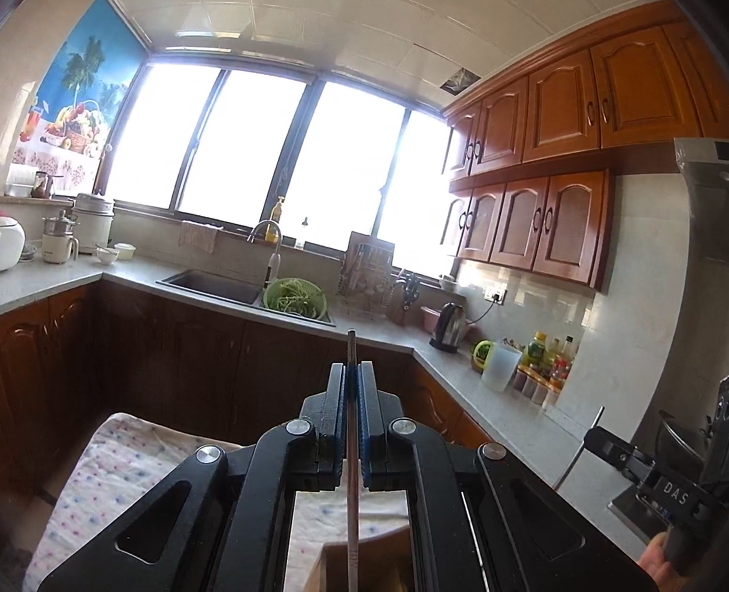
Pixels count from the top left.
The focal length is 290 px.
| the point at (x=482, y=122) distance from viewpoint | 1.31 metres |
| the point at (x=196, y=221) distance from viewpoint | 1.57 metres |
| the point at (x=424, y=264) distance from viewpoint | 2.00 metres |
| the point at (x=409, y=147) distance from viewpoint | 1.84 metres |
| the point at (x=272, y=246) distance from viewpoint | 1.54 metres |
